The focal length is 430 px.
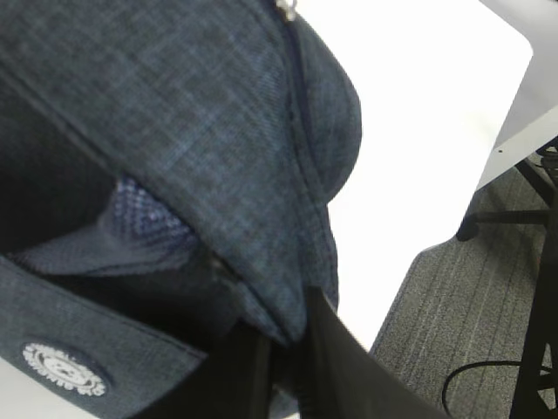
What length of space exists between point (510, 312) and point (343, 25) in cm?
127.9

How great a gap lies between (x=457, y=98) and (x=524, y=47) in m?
0.20

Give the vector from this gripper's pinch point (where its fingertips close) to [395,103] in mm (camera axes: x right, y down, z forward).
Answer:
(121, -133, 336)

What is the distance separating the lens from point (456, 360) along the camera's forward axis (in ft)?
4.09

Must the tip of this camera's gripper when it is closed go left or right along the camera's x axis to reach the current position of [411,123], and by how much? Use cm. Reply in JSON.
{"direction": "right", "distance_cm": 13.6}

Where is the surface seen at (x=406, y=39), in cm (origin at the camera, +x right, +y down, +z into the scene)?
(15.3, -18.6, 51.7)

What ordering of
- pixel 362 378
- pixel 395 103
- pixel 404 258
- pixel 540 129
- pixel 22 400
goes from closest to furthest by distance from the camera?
pixel 362 378 < pixel 22 400 < pixel 404 258 < pixel 395 103 < pixel 540 129

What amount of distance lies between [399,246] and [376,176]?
0.07m

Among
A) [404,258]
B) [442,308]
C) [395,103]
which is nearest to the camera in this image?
[404,258]

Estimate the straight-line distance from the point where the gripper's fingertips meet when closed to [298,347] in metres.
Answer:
0.03

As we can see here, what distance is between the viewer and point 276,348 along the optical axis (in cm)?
8.9

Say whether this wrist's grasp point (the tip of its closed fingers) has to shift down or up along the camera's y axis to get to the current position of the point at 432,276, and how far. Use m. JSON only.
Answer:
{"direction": "down", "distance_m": 0.215}

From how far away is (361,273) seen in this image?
345 millimetres

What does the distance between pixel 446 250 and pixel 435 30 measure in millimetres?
997

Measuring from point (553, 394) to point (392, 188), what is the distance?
0.23m

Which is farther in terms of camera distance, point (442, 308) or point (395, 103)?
point (442, 308)

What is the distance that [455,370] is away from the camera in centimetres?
121.8

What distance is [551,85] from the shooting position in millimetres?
685

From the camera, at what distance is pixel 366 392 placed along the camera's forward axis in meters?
0.07

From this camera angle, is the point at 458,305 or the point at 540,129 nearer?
the point at 540,129

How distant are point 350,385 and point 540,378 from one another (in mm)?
423

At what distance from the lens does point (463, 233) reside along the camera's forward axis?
1.42 m

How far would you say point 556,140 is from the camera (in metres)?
1.24

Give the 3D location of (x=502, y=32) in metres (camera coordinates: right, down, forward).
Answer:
(0.314, -0.228, 0.607)

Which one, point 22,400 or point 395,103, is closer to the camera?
point 22,400

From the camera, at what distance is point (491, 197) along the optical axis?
1.53 m

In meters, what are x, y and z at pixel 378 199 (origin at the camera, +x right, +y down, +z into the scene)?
(0.090, 0.004, 0.387)
